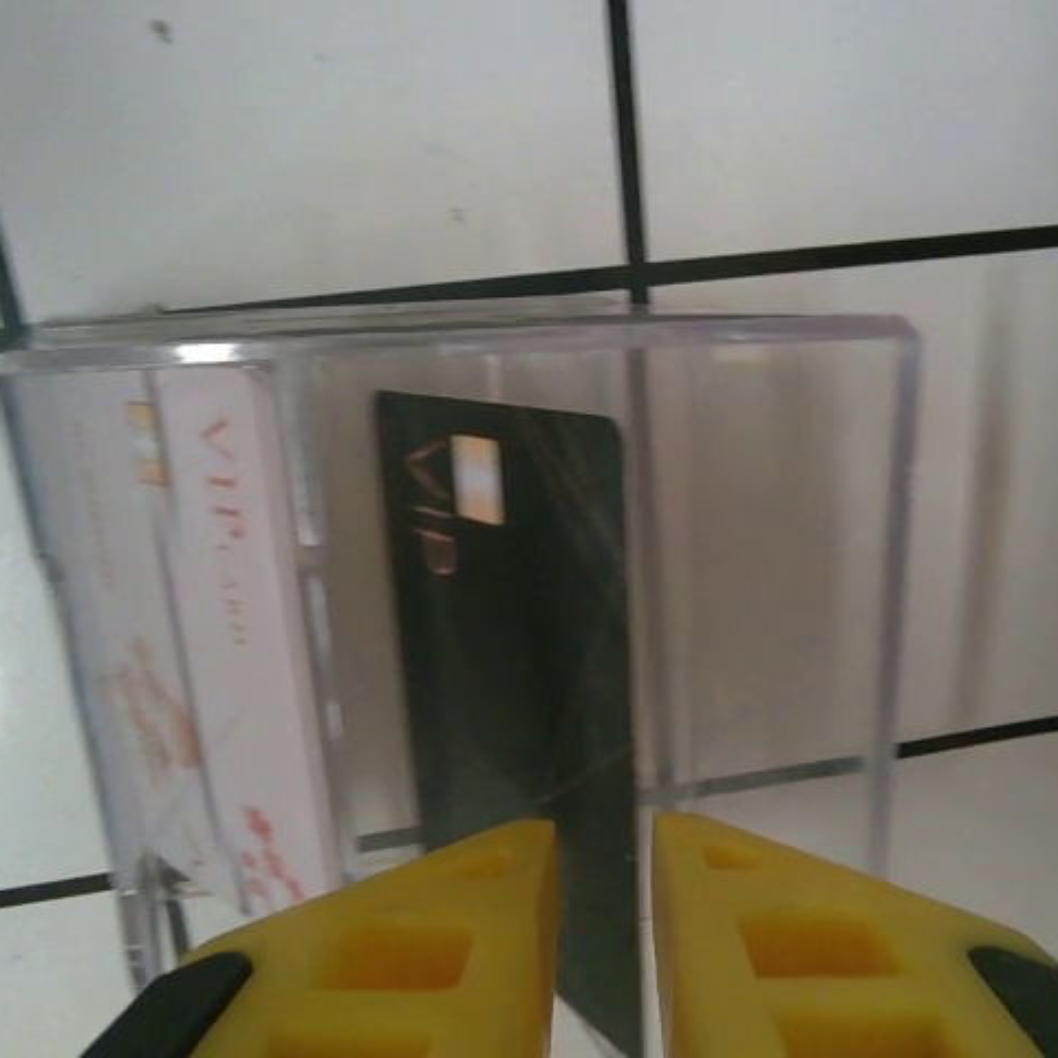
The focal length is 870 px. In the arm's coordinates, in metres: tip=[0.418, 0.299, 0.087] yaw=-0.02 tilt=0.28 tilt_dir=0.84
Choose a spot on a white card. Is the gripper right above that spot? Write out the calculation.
White card: pixel (234, 640)
Spot straight below the gripper: (588, 810)
Offset right in the picture ≈ -0.042 m
Offset up in the picture ≈ 0.016 m
Picture right, in the arm's axes = (cos(yaw), sin(yaw)) = (cos(-0.02), sin(-0.02)) = (1.000, -0.020)
Picture up, in the arm's axes = (-sin(yaw), cos(yaw)) = (0.020, 1.000)
Move = offset right * picture right + offset up * picture up = -0.042 * (1.000, -0.020) + 0.016 * (0.020, 1.000) = (-0.042, 0.017) m
Goal = tip + move = (0.418, 0.299) + (-0.042, 0.017) = (0.376, 0.316) m
Length of the move = sqrt((-0.042)^2 + 0.017^2) = 0.045 m
Lined up (within 0.02 m)? 0.045 >= 0.02, so no
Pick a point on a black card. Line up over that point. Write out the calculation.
Black card: pixel (523, 618)
Spot straight below the gripper: (588, 810)
Offset right in the picture ≈ -0.005 m
Offset up in the picture ≈ 0.020 m
Picture right, in the arm's axes = (cos(yaw), sin(yaw)) = (cos(-0.02), sin(-0.02)) = (1.000, -0.020)
Picture up, in the arm's axes = (-sin(yaw), cos(yaw)) = (0.020, 1.000)
Move = offset right * picture right + offset up * picture up = -0.005 * (1.000, -0.020) + 0.020 * (0.020, 1.000) = (-0.005, 0.020) m
Goal = tip + move = (0.418, 0.299) + (-0.005, 0.020) = (0.413, 0.319) m
Length of the move = sqrt((-0.005)^2 + 0.020^2) = 0.021 m
Lined up to begin with (within 0.02 m)? 0.021 >= 0.02, so no
